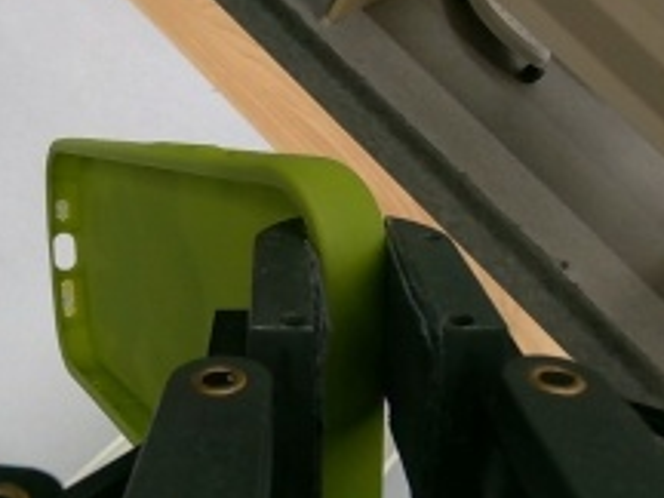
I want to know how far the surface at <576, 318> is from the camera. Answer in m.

The surface at <576, 318> sits about 1.556 metres away.

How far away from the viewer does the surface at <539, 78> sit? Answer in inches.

Approximately 78.1 inches.

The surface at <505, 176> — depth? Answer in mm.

Roughly 1714 millimetres from the viewpoint.

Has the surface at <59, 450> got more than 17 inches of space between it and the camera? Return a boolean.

false

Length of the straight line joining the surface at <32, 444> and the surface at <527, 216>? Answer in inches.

roughly 58.5 inches

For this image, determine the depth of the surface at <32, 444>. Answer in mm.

Somewhere near 333 millimetres.

